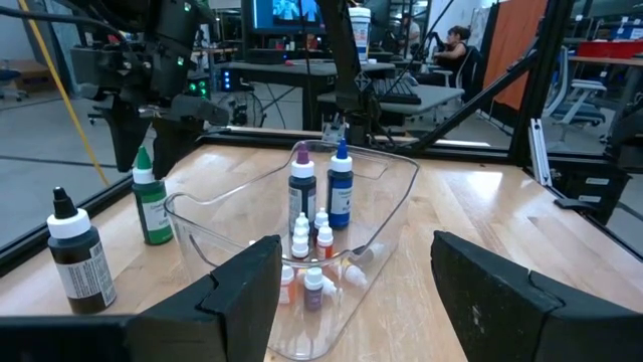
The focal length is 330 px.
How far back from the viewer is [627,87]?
9.394ft

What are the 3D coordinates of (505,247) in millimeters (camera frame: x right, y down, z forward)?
(233, 82, 415)

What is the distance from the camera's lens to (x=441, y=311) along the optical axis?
0.31 meters

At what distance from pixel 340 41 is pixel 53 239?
0.53m

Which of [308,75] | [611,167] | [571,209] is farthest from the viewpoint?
[308,75]

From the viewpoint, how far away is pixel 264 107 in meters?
2.81

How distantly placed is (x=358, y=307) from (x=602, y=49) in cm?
383.6

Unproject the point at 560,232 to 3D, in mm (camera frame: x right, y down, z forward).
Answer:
(334, 69, 456)

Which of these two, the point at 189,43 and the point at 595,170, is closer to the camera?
the point at 189,43

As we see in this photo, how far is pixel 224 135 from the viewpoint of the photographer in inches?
30.96

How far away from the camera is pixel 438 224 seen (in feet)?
1.52

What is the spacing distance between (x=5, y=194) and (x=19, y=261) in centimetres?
233.2

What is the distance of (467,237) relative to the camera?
43.5cm

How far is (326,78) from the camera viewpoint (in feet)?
3.56

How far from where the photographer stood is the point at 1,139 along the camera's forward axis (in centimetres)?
286.1

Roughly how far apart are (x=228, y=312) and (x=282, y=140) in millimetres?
710

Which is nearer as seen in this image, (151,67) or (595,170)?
(151,67)

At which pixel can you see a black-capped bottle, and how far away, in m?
[76, 254], 0.271 m
